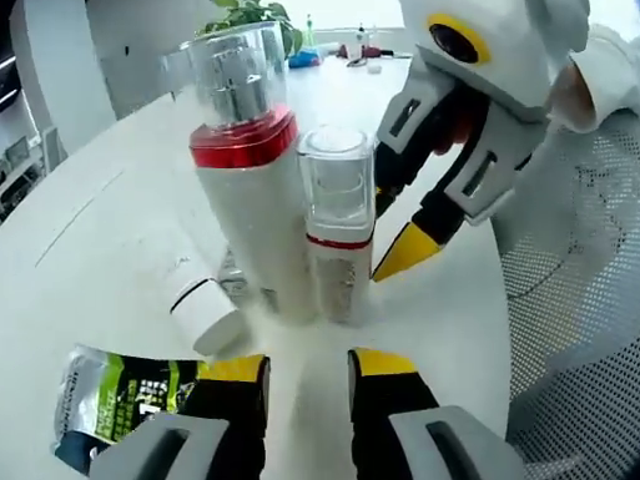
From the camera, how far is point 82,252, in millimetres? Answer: About 238 millimetres.
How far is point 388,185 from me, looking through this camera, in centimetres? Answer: About 15.2 centimetres.
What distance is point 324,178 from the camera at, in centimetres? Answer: About 9.6 centimetres.
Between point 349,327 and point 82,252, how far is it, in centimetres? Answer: About 33.1 centimetres.
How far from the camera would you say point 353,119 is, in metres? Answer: About 0.424 metres.
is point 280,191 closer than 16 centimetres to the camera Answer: Yes.
